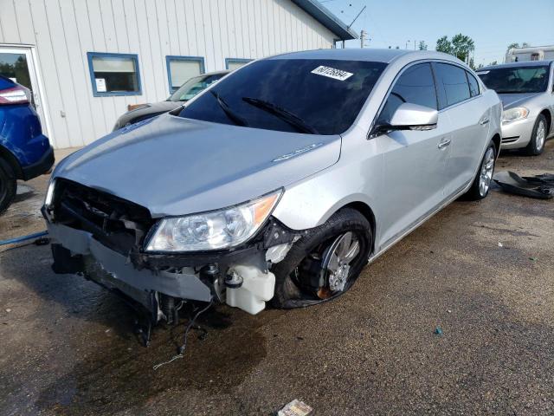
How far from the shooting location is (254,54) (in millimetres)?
12883

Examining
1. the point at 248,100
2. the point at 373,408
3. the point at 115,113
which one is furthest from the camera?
the point at 115,113

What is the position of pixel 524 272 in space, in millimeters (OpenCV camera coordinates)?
(1929, 503, 3340)

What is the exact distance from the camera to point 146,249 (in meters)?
1.97

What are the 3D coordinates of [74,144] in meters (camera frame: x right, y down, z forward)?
(-4.69, -1.47, 9.88)

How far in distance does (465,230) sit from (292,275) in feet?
8.15

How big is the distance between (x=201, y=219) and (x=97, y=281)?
2.97 ft

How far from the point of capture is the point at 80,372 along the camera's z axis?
2.27 m

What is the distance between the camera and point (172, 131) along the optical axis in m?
2.96

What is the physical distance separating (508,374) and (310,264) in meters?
1.16

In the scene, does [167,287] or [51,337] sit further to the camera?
[51,337]

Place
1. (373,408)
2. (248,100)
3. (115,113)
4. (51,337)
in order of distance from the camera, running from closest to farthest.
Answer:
(373,408)
(51,337)
(248,100)
(115,113)

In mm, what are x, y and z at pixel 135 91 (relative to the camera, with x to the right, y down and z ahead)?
(-3543, -2914, 10711)

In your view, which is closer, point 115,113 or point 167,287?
point 167,287

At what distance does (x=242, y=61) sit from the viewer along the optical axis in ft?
41.8

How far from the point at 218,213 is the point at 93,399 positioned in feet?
3.60

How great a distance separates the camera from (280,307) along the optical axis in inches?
97.0

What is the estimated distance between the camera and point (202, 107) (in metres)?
3.41

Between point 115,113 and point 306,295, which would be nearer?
point 306,295

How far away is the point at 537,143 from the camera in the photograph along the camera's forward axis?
782cm

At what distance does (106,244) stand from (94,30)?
917cm

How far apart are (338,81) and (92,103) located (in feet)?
28.0

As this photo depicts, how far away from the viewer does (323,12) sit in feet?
44.2
